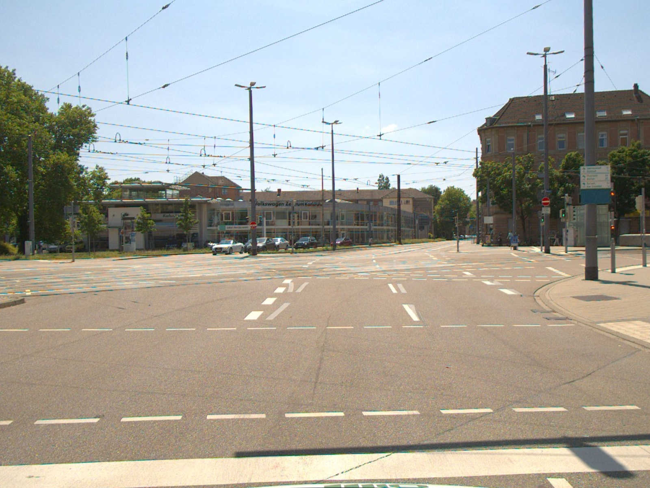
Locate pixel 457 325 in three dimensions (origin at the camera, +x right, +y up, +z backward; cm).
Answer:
(242, -142, -1194)

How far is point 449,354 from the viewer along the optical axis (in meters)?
8.73

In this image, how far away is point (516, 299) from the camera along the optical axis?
1676 cm

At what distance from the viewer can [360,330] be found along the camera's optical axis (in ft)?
37.3

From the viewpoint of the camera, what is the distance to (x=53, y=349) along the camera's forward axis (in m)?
9.27

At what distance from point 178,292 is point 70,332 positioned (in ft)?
24.8

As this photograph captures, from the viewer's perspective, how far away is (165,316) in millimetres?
13414

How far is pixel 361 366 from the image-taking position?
8.02 meters

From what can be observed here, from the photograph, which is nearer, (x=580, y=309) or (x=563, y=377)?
(x=563, y=377)

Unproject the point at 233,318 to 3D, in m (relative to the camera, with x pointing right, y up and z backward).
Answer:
(-1.80, -1.40, -12.97)

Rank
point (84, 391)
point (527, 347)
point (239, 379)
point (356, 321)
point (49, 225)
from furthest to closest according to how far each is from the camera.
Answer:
point (49, 225) → point (356, 321) → point (527, 347) → point (239, 379) → point (84, 391)

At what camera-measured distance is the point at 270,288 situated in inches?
772

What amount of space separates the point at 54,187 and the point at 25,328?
6471cm

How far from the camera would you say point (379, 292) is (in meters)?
18.7

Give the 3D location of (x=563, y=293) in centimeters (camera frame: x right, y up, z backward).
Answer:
(657, -130, -1794)

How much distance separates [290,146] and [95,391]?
24.6 meters

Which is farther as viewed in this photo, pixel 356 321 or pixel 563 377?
pixel 356 321

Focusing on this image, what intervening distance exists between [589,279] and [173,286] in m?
13.9

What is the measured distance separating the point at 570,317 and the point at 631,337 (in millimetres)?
2962

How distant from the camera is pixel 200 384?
23.0 feet

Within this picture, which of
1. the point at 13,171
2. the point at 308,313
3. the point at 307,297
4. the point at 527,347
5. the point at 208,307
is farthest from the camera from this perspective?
the point at 13,171

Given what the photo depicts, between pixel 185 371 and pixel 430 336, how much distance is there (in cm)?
452

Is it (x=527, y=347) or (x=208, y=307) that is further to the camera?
(x=208, y=307)
